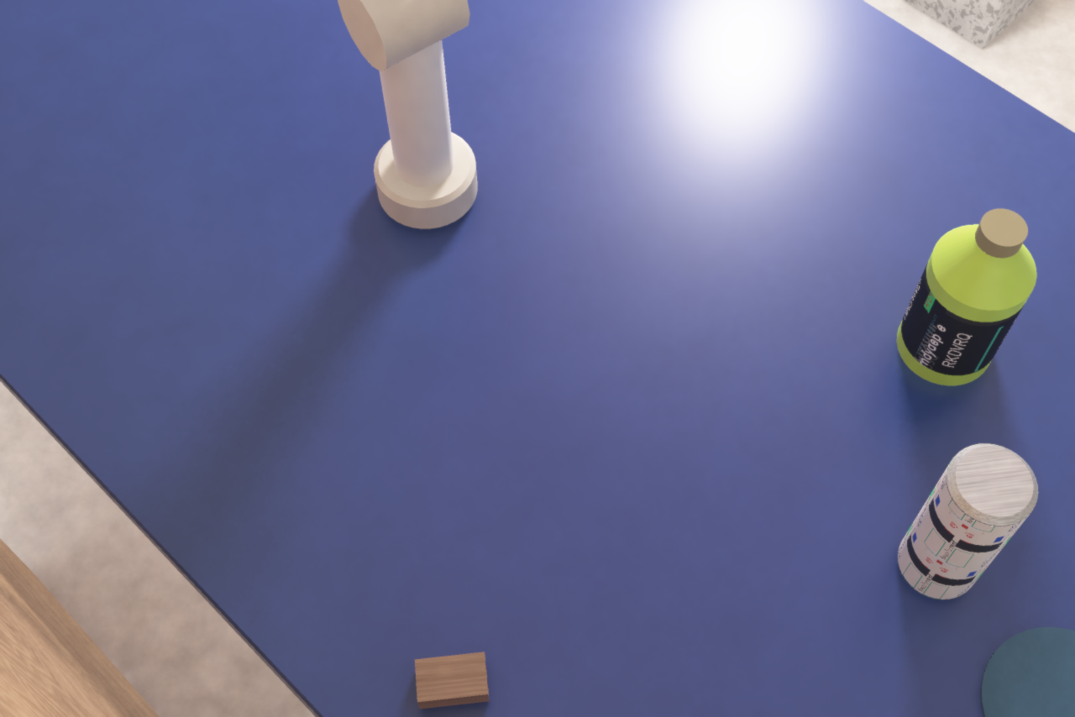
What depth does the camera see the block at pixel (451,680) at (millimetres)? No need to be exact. 827 mm.
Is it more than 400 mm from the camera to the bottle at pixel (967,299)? Yep.
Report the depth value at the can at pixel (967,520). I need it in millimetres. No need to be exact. 763 mm.
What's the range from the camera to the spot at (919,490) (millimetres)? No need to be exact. 908 mm.
